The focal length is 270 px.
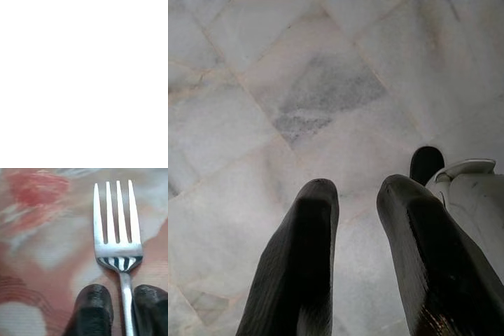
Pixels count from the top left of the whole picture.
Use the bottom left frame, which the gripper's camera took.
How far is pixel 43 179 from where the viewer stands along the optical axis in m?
0.192

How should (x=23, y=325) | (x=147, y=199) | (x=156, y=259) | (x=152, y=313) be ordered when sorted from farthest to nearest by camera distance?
(x=147, y=199) > (x=156, y=259) > (x=23, y=325) > (x=152, y=313)

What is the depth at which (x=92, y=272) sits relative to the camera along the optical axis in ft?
0.404

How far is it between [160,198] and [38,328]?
0.354 feet

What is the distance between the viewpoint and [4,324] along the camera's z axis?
107 millimetres

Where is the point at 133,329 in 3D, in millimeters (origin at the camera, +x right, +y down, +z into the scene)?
(19, 30, 103)

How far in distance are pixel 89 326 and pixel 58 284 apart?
0.048 metres

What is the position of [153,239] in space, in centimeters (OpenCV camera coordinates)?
(3.5, -0.6, 13.7)

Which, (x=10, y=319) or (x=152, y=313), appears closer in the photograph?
(x=152, y=313)

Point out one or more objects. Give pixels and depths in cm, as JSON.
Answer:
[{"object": "fork", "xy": [118, 251], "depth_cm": 12.9}]

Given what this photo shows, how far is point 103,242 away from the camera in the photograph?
13.6cm

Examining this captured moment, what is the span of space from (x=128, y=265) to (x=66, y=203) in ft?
0.210

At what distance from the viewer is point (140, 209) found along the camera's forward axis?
157 mm

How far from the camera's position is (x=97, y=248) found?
0.133 metres

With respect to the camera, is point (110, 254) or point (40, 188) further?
point (40, 188)

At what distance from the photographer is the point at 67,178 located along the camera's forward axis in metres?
0.191

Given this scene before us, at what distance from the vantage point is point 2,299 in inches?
4.59

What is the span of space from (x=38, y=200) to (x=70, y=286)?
0.245ft
